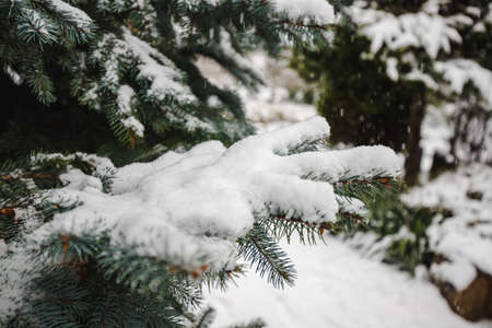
What's the length of the vector from the snow cap on branch at (215,196) to the spruce branch at (267,257)? Tell me briefly.
Answer:
approx 5.3 inches
Which is nearer in depth, the tree trunk at (414,140) or the snow cap on branch at (215,196)? Tell me briefly.
Answer:
That would be the snow cap on branch.
Does the spruce branch at (267,257) measure less than 4 inches from side to side?
Answer:
yep
distance from camera to the spruce branch at (267,257)? Tell me briefly.
Answer:
Its depth is about 20.3 inches.
